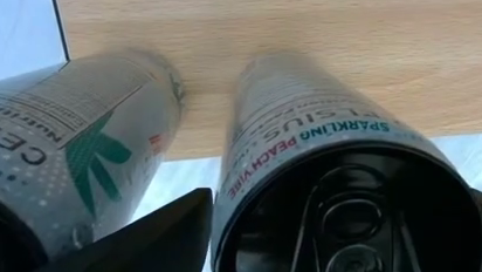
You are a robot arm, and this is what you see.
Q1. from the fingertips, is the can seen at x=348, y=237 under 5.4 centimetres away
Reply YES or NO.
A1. YES

